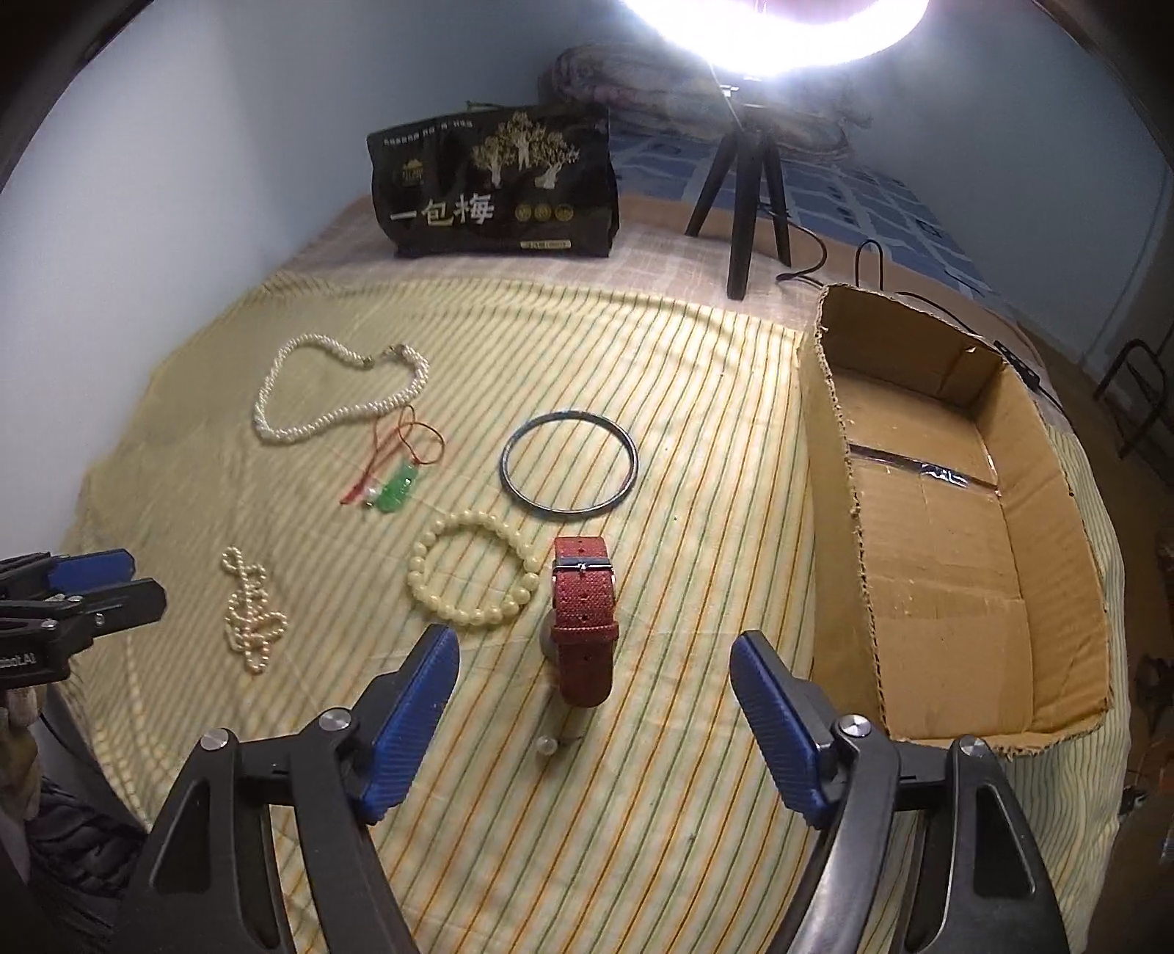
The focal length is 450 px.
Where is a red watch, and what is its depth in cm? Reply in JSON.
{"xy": [582, 617], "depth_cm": 13.7}
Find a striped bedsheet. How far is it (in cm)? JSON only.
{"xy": [661, 808], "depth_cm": 14.8}
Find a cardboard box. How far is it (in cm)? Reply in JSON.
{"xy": [947, 558], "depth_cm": 19.2}
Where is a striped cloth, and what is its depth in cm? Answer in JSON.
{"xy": [661, 845], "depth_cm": 13.9}
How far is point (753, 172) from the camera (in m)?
0.276
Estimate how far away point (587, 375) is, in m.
0.272
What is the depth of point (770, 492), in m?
0.222
